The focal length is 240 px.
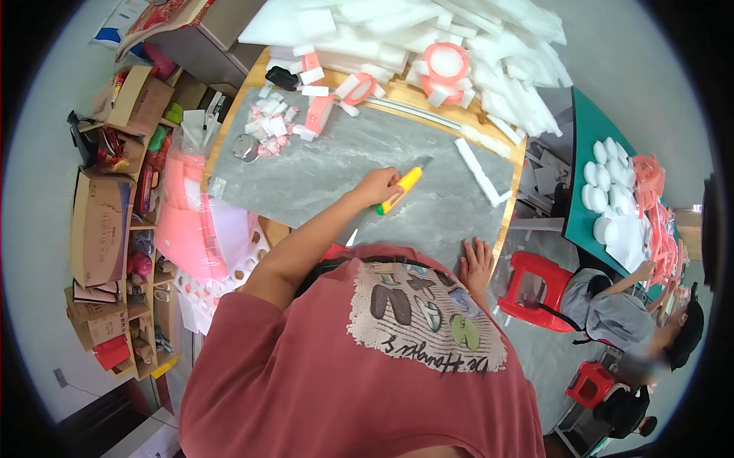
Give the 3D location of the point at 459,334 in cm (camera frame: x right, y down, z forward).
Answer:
(10.0, 10.3, 20.8)

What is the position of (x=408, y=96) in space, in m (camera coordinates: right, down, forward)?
(0.128, -0.368, 0.543)

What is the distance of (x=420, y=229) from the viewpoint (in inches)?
21.20

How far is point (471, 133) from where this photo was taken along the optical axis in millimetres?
523

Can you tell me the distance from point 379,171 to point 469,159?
0.25m

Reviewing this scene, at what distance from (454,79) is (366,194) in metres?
0.35

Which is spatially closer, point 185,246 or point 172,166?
point 172,166

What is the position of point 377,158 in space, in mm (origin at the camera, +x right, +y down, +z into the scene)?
(38, -180, 542)

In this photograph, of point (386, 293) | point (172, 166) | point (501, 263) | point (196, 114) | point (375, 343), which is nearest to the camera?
point (375, 343)

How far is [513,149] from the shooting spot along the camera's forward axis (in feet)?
1.69

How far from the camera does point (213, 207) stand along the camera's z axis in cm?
86.4

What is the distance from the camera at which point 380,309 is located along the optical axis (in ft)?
0.64

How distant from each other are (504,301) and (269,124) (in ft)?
4.74

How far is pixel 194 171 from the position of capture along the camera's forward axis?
74.3 centimetres

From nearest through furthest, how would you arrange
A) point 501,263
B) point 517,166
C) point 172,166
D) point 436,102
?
point 436,102 → point 517,166 → point 172,166 → point 501,263

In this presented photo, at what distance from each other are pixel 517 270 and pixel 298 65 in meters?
1.45

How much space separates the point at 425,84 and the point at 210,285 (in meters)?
1.28

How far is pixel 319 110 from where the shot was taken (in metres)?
0.45

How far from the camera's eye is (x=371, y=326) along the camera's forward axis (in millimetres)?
179

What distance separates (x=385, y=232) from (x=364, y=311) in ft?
1.21

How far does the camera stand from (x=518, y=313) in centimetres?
104.4

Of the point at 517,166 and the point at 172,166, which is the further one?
the point at 172,166
